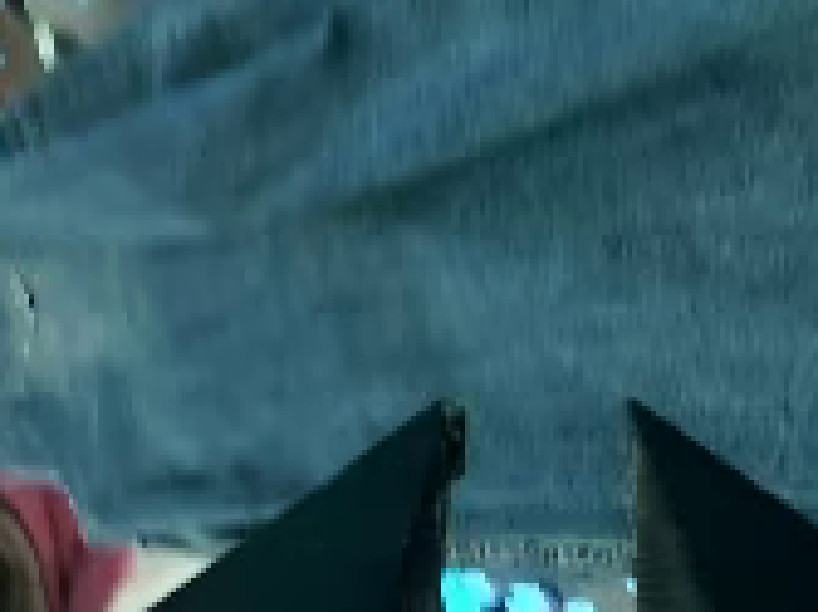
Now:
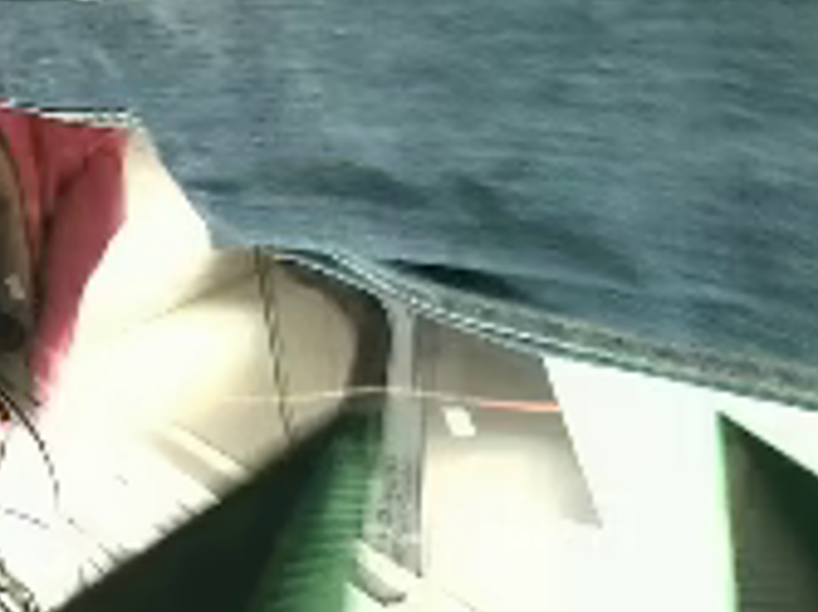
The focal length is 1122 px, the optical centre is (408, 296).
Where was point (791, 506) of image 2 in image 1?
on the gripper
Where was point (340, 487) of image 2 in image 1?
on the gripper
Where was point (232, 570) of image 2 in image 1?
on the gripper
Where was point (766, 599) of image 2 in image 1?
on the gripper
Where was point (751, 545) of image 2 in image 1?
on the gripper
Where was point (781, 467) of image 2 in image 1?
on the gripper
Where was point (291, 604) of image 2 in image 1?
on the gripper
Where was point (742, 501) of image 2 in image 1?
on the gripper
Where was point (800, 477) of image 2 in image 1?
on the gripper
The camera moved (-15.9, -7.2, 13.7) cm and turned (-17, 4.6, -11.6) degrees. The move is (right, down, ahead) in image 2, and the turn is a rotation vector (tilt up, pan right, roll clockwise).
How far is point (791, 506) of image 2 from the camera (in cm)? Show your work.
Same point in image 1: it moves with the camera, so can't triangulate
Depth by eye ≈ 12.8 cm
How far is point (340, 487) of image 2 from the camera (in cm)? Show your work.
Same point in image 1: it moves with the camera, so can't triangulate
Depth by eye ≈ 13.5 cm
